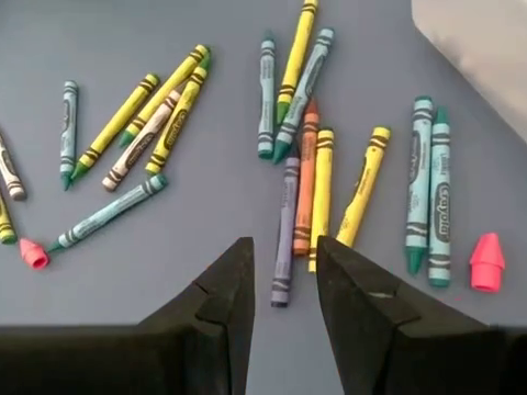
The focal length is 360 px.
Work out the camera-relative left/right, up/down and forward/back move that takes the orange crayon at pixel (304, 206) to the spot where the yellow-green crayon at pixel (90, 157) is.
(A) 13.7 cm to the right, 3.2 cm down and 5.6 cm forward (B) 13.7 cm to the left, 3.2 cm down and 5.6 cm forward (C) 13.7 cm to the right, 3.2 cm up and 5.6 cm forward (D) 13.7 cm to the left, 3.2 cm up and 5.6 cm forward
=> D
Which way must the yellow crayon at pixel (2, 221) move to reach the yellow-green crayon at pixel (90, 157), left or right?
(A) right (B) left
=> A
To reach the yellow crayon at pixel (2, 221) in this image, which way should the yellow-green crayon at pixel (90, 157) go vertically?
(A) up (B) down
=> B
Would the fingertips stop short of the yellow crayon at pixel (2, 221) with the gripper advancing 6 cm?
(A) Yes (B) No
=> A
